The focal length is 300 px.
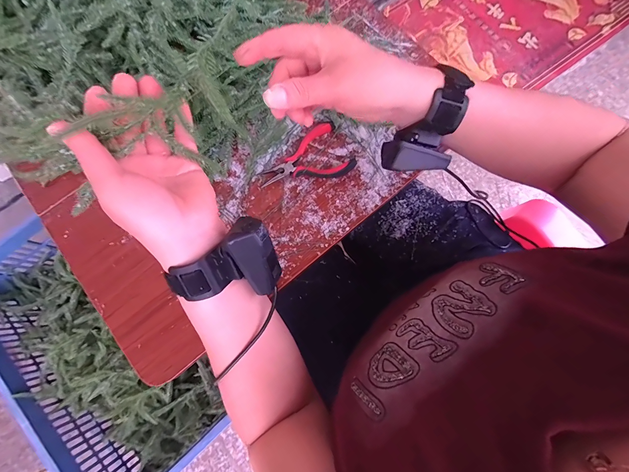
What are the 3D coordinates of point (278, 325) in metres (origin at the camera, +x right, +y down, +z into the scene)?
(-0.038, 0.094, 0.311)

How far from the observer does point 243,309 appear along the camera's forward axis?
268mm

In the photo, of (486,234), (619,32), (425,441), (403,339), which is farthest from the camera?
(619,32)

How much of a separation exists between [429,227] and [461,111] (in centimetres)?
20.2

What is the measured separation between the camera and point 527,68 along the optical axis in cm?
101.2

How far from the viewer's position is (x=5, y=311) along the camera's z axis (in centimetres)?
64.4

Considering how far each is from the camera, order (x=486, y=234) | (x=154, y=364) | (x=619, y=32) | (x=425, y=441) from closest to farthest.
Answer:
(x=425, y=441) < (x=154, y=364) < (x=486, y=234) < (x=619, y=32)

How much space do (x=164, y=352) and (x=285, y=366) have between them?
0.540ft

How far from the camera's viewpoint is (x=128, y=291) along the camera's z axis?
0.38m

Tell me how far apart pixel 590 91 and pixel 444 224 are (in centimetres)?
102.5

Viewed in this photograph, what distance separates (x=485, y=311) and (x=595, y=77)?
1.23 meters

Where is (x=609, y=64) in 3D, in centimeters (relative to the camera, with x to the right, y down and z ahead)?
(96.8, -56.3, 98.0)

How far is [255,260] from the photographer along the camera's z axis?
244 mm

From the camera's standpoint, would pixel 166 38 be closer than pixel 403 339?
No

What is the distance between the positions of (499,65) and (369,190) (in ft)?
3.21

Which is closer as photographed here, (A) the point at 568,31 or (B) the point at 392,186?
(B) the point at 392,186

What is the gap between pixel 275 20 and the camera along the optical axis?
44.8 cm

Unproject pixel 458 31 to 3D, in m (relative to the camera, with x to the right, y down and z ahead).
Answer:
(0.505, -0.717, 1.045)

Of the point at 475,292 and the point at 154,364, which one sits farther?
the point at 154,364

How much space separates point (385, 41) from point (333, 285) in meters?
0.38

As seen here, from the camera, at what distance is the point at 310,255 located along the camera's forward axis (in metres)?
0.38

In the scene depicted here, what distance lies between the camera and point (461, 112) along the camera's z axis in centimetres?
26.6

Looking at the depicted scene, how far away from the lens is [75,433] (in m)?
0.57
